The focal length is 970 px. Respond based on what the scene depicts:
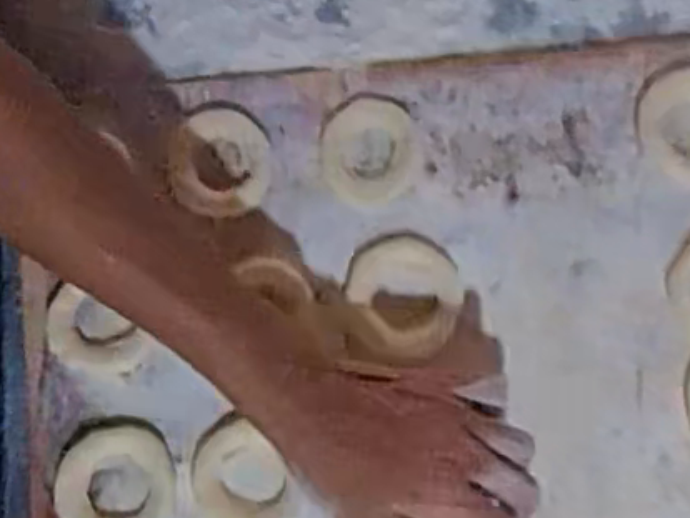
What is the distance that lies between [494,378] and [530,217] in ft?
0.355

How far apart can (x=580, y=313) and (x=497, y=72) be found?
148 mm

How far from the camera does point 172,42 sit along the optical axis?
57.5 centimetres

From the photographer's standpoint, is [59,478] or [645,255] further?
[645,255]

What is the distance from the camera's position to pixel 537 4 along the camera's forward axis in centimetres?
60.4

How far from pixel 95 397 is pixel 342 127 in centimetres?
20.8

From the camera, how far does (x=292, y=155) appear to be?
1.853ft

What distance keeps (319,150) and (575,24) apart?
0.587 ft

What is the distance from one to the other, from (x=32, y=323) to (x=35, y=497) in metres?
0.091

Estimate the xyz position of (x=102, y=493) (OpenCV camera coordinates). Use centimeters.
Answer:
(-13.1, 12.6, 52.7)

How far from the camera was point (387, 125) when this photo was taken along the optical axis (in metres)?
0.574

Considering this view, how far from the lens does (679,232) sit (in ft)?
1.913

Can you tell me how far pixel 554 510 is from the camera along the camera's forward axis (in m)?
0.564

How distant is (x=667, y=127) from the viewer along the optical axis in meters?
0.592

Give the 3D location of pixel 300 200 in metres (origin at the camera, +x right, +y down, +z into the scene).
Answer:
(-0.026, -0.034, 0.562)

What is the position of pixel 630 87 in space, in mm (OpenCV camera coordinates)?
(168, -103, 595)

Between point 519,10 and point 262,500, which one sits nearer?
point 262,500

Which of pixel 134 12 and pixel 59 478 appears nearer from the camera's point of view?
pixel 59 478

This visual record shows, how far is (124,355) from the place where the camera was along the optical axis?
54.0 centimetres

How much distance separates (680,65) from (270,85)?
24.4cm

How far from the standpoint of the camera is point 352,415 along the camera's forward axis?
0.470 m
